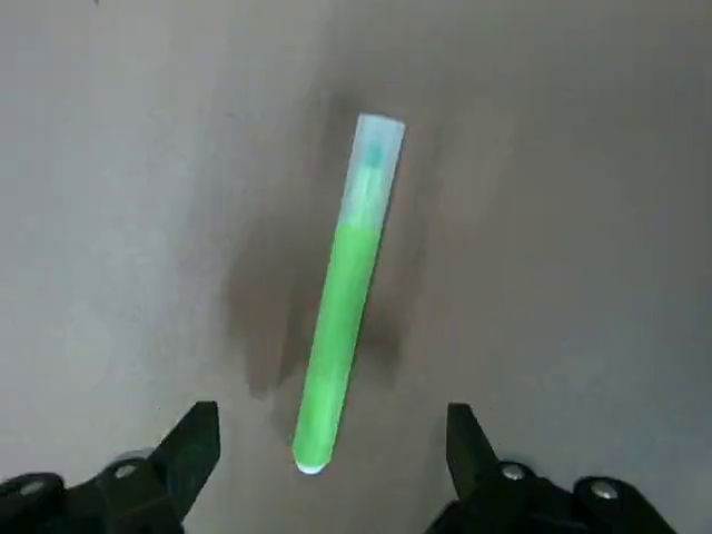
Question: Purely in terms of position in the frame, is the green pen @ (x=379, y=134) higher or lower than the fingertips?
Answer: higher

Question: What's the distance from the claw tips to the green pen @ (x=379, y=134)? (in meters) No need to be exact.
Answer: 0.10 m

